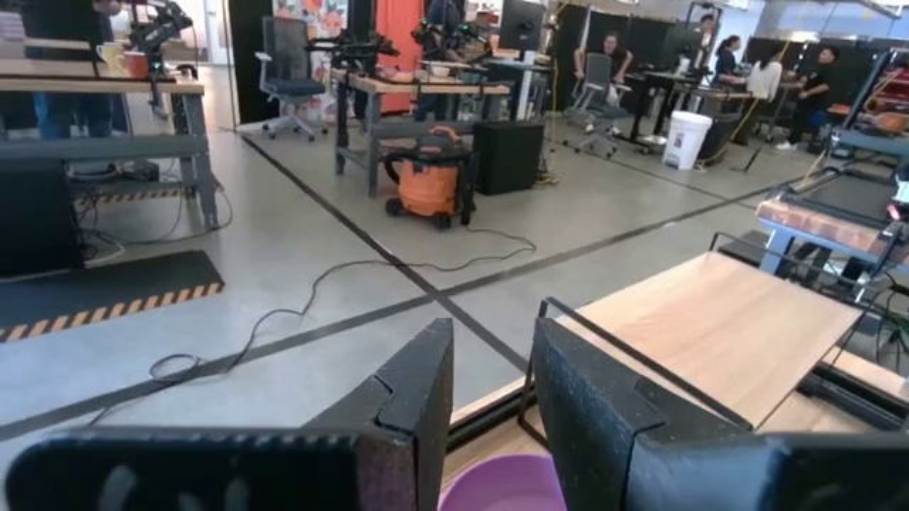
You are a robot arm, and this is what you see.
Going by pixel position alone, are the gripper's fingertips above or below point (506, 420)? Above
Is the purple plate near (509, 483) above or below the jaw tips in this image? Below
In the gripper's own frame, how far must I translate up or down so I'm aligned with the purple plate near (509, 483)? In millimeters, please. Down 313 millimeters
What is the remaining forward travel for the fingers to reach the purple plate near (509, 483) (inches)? 10.2 inches
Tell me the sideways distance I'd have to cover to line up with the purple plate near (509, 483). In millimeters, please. Right 41 millimeters
